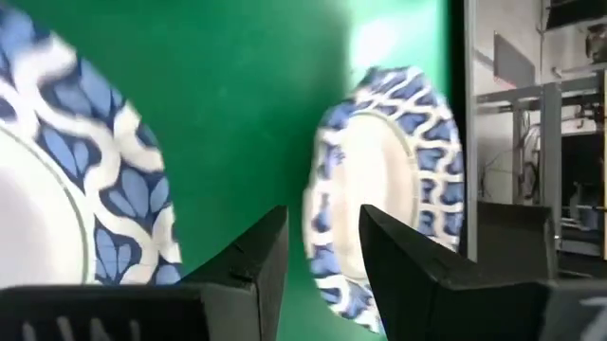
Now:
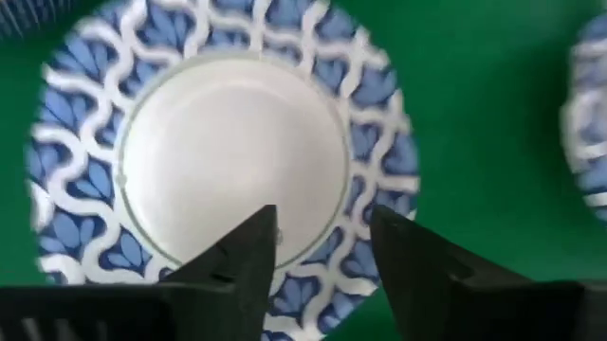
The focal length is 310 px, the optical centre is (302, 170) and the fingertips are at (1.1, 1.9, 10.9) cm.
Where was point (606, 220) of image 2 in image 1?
[329, 301]
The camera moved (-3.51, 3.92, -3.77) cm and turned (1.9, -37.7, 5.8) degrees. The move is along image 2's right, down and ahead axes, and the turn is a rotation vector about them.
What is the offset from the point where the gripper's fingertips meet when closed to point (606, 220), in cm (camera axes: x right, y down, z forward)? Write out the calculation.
Same point in image 1: (329, 301)
Lens distortion: small
With the camera's turn undone = (329, 301) rotated by (-1.9, 37.7, -5.8) degrees = (614, 349)
Parallax in y = 349 - 220 = 129 px
Pixels from centre = 349 - 170 = 179 px
Depth = (focal length * move down - pixels from centre * move ahead) / parallax = (310 * 3.92 - 179 * (-3.77)) / 129 = (1215.2 - (-674.83)) / 129 = 1890.03 / 129 = 14.7 cm
Right of the camera ~ 14.6 cm
Down from the camera ~ 2.4 cm
Offset = (right, down, depth) - fingertips = (14.6, 2.4, 14.7) - (1.1, 1.9, 10.9) = (13.5, 0.5, 3.8) cm
Would the fingertips close on that exact spot? no
